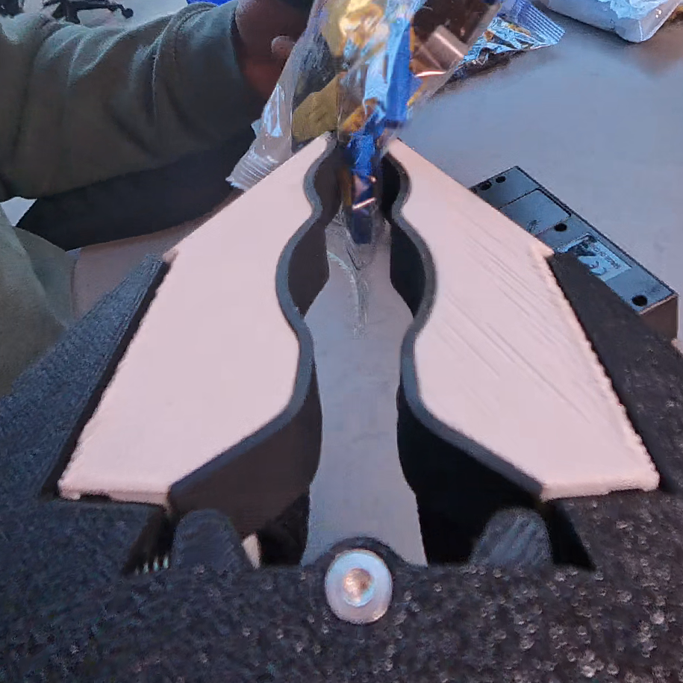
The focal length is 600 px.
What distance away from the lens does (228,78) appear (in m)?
0.329

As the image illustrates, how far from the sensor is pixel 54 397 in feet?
0.255

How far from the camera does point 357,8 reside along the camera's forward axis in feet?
0.454

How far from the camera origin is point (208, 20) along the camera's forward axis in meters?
0.326

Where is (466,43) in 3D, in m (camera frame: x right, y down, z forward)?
(0.031, -0.074, 0.135)

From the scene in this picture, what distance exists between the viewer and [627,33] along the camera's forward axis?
0.346 meters

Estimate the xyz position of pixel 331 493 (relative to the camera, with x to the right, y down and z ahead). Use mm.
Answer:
(-3, 49, 234)

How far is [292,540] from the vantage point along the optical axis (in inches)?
8.92

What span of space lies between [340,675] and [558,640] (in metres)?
0.018

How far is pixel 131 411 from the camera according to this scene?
76mm

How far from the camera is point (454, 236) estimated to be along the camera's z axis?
0.098 metres

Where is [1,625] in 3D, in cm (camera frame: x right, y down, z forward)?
(-2.9, 2.3, 6.1)

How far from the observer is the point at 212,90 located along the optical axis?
0.341 meters
